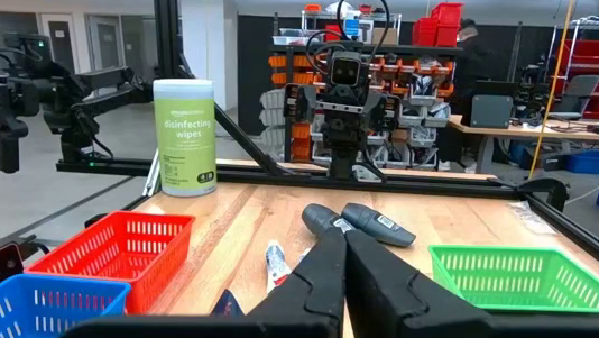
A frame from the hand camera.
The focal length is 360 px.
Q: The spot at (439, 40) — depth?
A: The spot at (439, 40) sits about 214.3 cm away.
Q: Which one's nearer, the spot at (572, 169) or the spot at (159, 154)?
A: Should be the spot at (159, 154).
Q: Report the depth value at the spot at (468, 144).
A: I'd say 363.8 cm.
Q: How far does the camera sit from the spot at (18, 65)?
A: 62.3 cm or so.
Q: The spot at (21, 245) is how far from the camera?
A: About 40.2 cm.
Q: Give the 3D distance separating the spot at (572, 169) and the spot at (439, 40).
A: Roughly 237.8 cm.
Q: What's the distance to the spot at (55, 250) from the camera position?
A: Around 36.8 cm.
